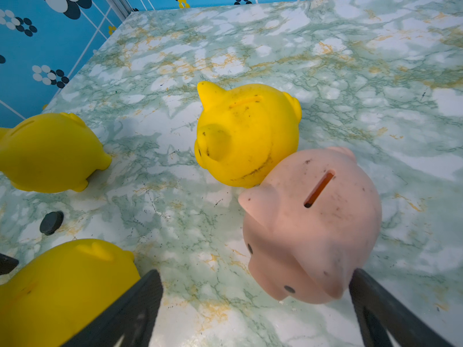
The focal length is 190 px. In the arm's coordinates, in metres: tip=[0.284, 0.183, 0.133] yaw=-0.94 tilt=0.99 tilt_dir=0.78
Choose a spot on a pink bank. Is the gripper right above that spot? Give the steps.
Pink bank: pixel (311, 222)
Going straight down, the gripper lands at: (267, 282)
Offset right in the image ≈ 0.032 m
Offset up in the image ≈ 0.031 m
Image right, in the arm's axes = (cos(yaw), sin(yaw)) = (cos(-0.94), sin(-0.94)) = (0.590, -0.808)
Image up, in the arm's axes = (-sin(yaw), cos(yaw)) = (0.808, 0.590)
Move = offset right × image right + offset up × image up = 0.032 × (0.590, -0.808) + 0.031 × (0.808, 0.590) = (0.044, -0.008) m
Target = tip + move = (0.284, 0.183) + (0.044, -0.008) = (0.328, 0.175) m
Distance to move = √(0.044² + (-0.008)²) = 0.045 m
Lined up (within 0.02 m)? 0.045 ≥ 0.02, so no
